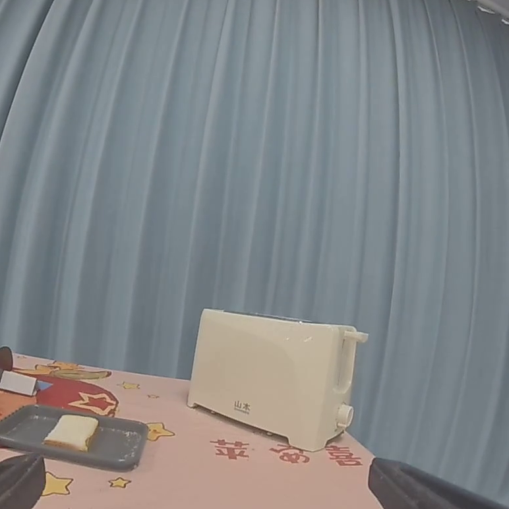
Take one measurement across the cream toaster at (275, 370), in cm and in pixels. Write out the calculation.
Actual span ≈ 15.1 cm
Opposite edges: (265, 431), (285, 318)
Apparent span = √((285 − 265)² + (431 − 318)²) = 115 px
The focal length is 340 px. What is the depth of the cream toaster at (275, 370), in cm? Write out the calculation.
Distance from the camera = focal length × actual span ÷ apparent span = 340 × 15.1 ÷ 115 = 44.6 cm
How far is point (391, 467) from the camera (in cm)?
8.8
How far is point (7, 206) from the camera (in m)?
1.165
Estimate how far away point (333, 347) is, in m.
0.403
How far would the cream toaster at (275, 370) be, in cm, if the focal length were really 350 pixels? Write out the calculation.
Distance from the camera = focal length × actual span ÷ apparent span = 350 × 15.1 ÷ 115 = 46.0 cm
